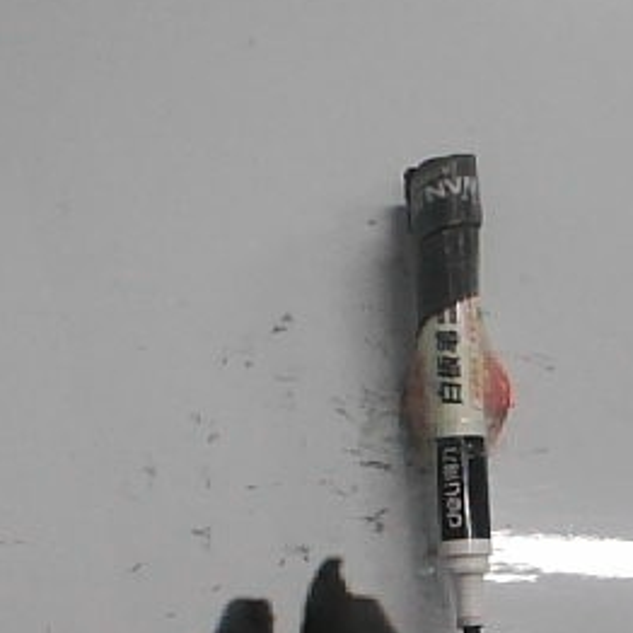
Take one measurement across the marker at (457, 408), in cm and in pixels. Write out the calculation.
Actual size ~ 12.9 cm
Edge pixels: (455, 155), (460, 629)
Size in pixels = sqrt((460 - 455)**2 + (629 - 155)**2) = 474 px
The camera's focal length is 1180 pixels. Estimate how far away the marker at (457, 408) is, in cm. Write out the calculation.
Depth = focal length * actual size / size in pixels = 1180 * 12.9 / 474 = 32.1 cm
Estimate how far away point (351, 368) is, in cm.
35.0
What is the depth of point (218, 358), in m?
0.351
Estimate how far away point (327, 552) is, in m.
0.342
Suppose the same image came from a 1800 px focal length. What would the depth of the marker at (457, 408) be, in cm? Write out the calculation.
Depth = focal length * actual size / size in pixels = 1800 * 12.9 / 474 = 49.0 cm
